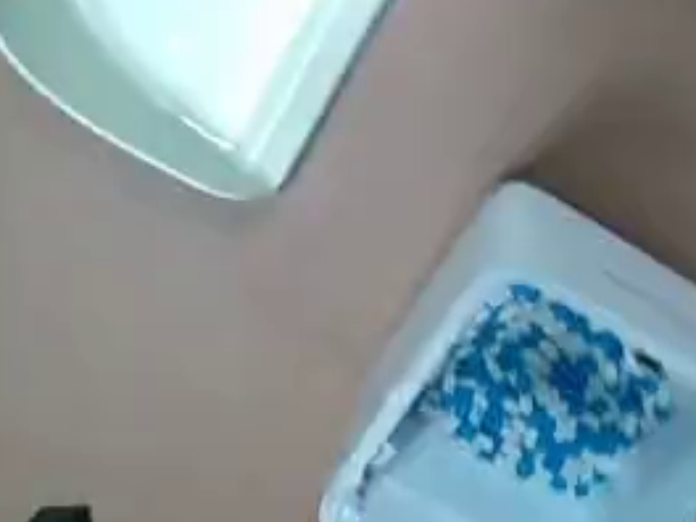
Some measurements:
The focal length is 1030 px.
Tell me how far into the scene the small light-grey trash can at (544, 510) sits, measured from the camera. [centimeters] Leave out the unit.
50.9
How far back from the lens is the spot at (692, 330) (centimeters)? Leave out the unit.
40.7
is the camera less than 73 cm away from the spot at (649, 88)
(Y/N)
Y
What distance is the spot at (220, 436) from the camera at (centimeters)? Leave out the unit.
56.0
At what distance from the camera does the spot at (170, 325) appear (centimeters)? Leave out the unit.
53.9
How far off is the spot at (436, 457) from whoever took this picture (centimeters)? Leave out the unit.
49.7
